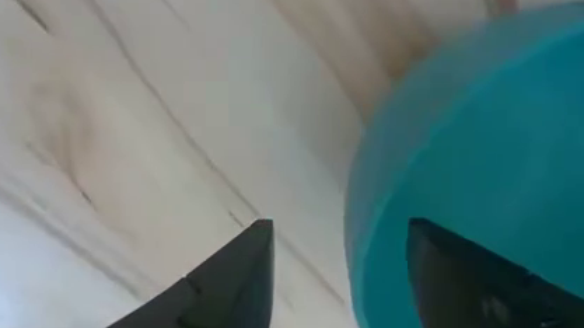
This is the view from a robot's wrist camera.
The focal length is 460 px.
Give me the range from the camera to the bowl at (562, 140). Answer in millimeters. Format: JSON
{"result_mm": 195}
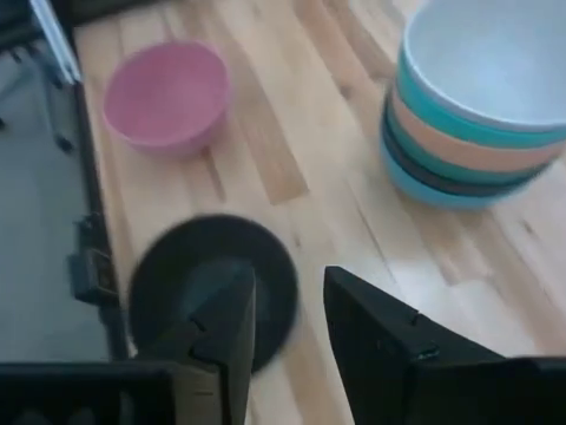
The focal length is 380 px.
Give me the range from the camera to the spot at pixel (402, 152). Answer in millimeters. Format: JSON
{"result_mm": 345}
